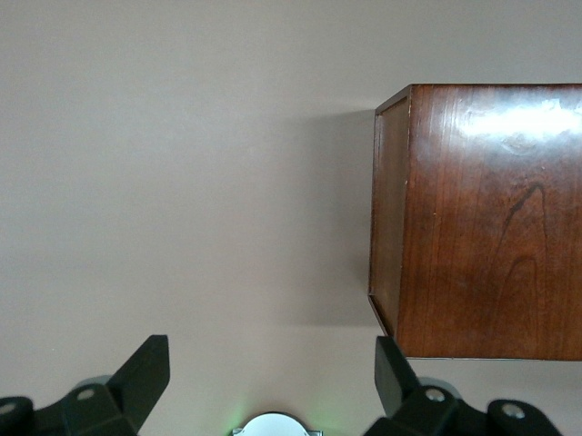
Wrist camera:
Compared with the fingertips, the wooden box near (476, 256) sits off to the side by 23.6 centimetres right.
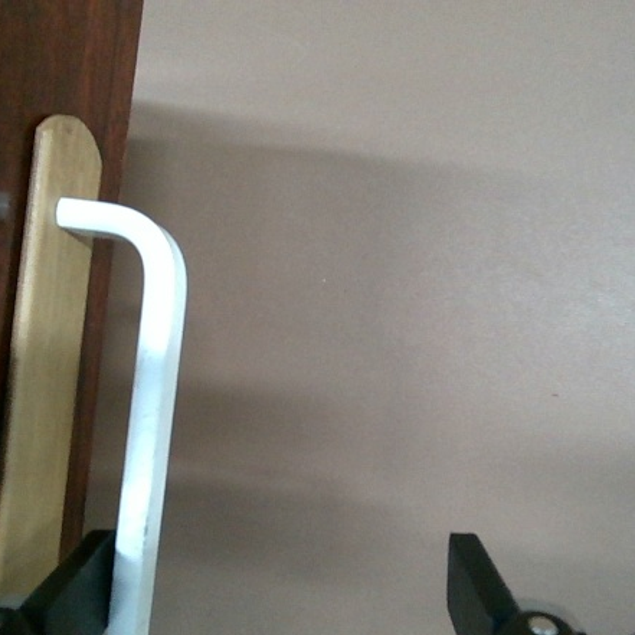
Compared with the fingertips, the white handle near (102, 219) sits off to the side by 4.2 centimetres left.
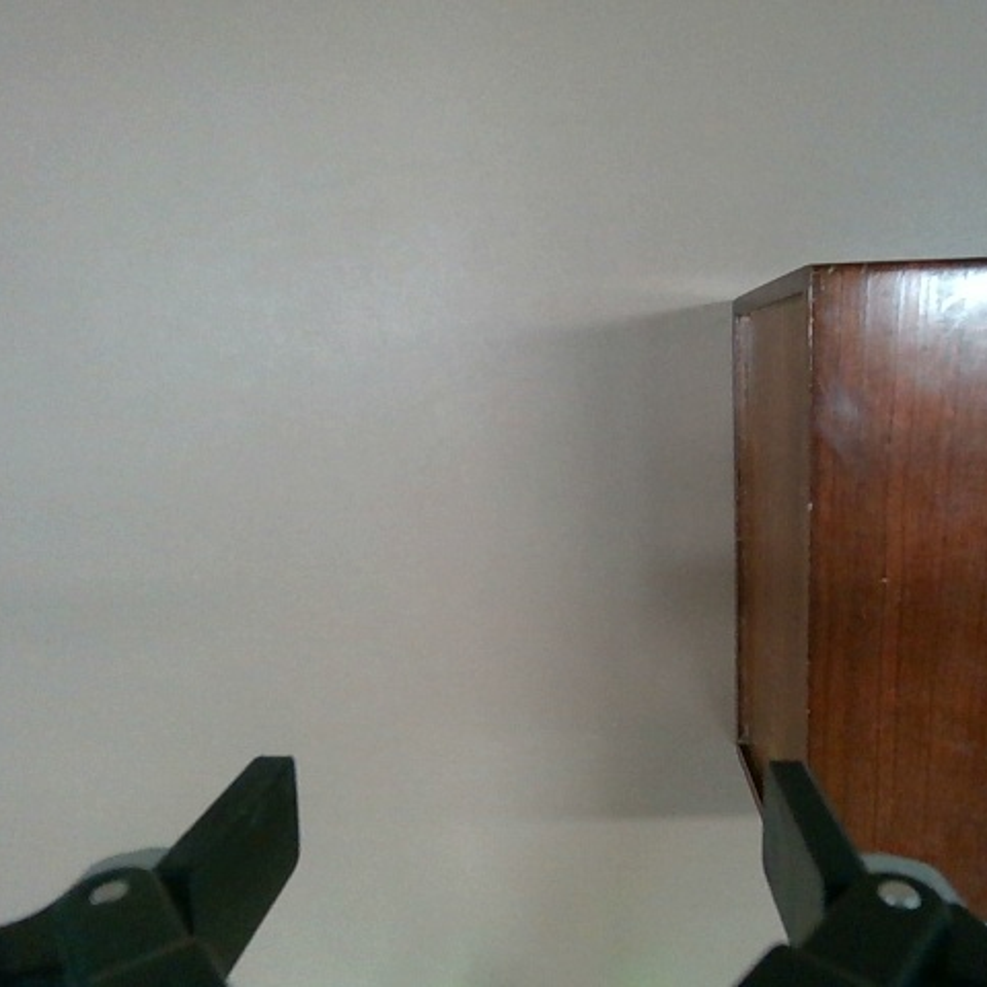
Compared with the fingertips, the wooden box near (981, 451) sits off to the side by 20.2 centimetres right.
